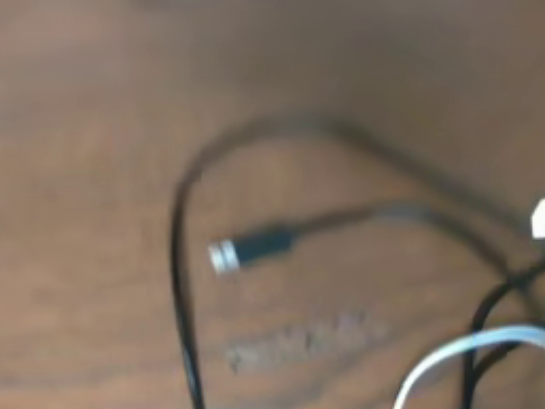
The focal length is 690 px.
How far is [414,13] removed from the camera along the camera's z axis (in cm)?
39.1

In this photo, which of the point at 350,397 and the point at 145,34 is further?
the point at 145,34

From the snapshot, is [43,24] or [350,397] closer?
[350,397]

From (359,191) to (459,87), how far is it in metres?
0.078

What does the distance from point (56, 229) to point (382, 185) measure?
6.93 inches

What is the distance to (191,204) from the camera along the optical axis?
0.367 m

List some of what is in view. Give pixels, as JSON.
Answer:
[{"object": "black cable", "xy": [183, 301]}]

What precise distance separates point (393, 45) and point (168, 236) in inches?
6.31

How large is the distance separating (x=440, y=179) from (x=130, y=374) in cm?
18.9

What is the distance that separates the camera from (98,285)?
357mm

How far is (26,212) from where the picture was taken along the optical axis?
0.371 meters

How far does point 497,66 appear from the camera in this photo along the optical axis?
38.0 centimetres

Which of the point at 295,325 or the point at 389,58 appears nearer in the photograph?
the point at 295,325

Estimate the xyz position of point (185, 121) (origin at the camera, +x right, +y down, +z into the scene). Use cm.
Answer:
(-4.8, -4.5, 38.1)

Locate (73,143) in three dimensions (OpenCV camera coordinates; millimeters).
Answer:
(-111, -34, 381)

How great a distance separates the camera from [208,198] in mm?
368

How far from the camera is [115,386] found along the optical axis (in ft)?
1.122

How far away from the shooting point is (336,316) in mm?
347
